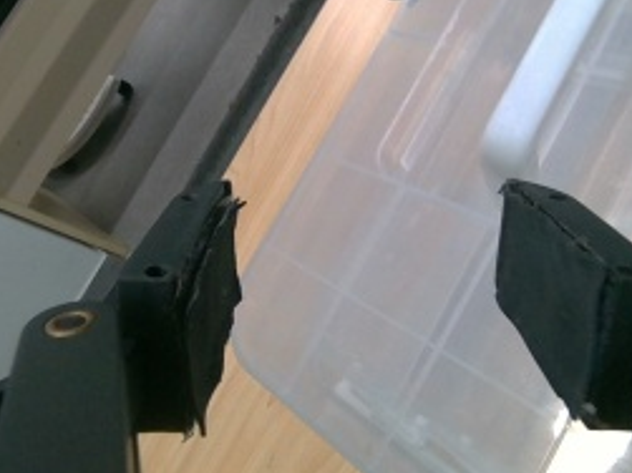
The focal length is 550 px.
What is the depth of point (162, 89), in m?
1.782
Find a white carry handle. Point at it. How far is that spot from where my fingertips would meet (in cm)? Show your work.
Where the fingertips would meet: pixel (363, 221), depth ≈ 11.2 cm
White carry handle: pixel (514, 124), depth ≈ 13.9 cm
Forward = object depth − fingertip depth = 13.9 − 11.2 = 2.7 cm
Right of the fingertips ≈ 4.1 cm
Down from the fingertips ≈ -2.3 cm
Total distance = √(forward² + right² + down²) = √(2.7² + 4.1² + (-2.3)²) = 5.4 cm
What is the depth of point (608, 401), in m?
0.075
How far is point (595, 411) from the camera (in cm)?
7.6
